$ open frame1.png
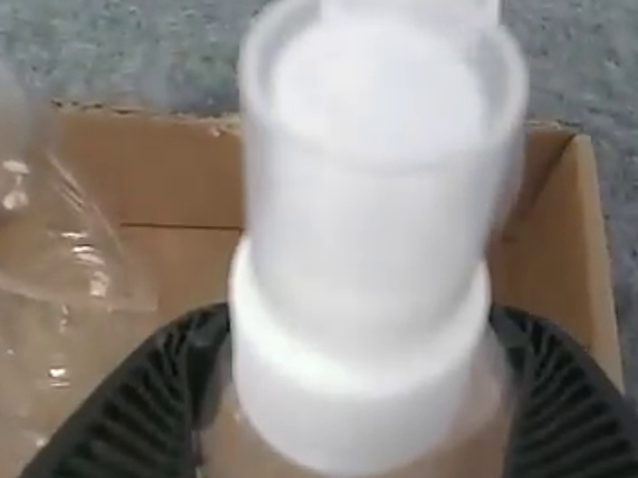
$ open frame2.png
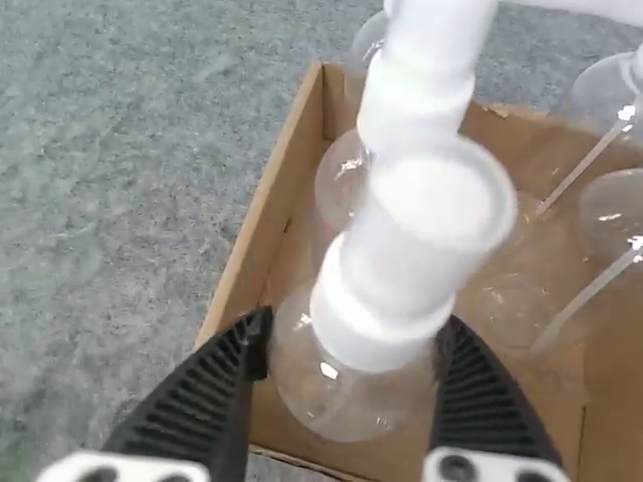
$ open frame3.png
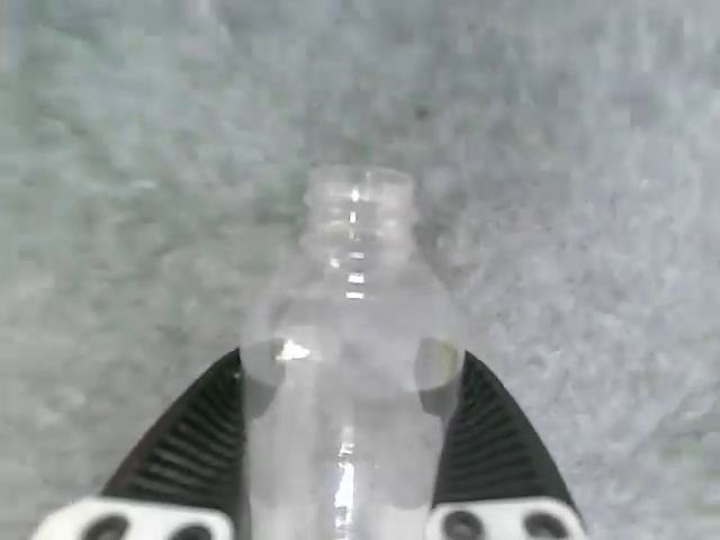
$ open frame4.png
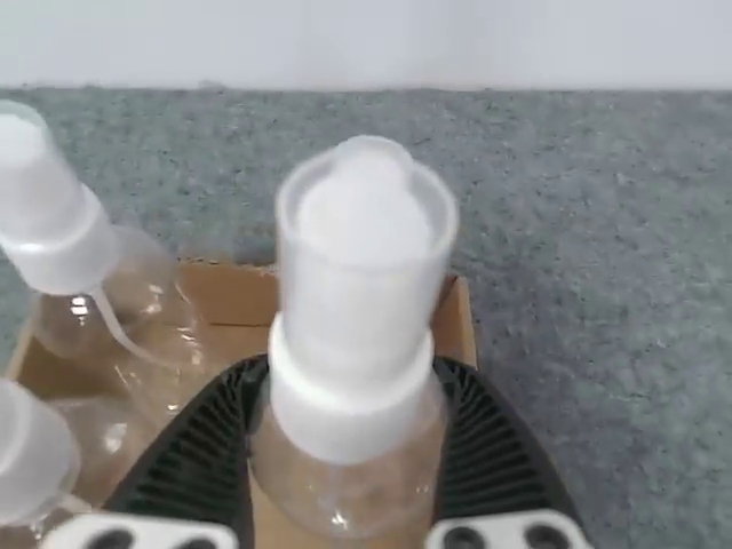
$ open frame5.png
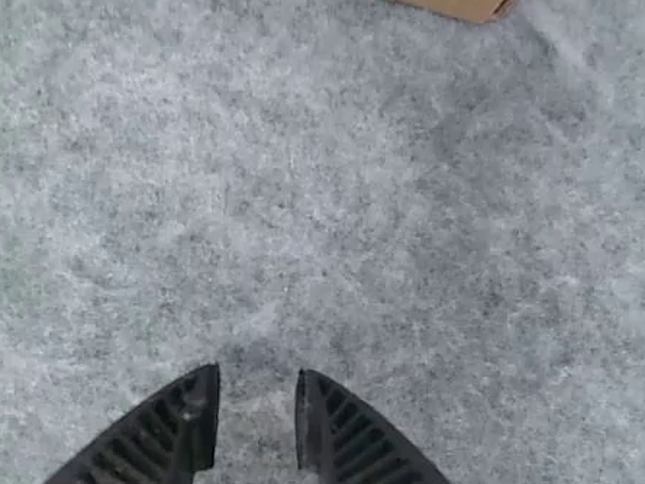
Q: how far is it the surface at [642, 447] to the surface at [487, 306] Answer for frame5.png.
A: It comes to 49 millimetres.
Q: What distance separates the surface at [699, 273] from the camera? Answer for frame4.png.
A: It's roughly 296 millimetres from the lens.
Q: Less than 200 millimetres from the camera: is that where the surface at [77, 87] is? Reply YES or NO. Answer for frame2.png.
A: NO.
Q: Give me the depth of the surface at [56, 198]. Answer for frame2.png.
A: That's 235 millimetres.
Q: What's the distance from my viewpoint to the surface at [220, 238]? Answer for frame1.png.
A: Roughly 232 millimetres.
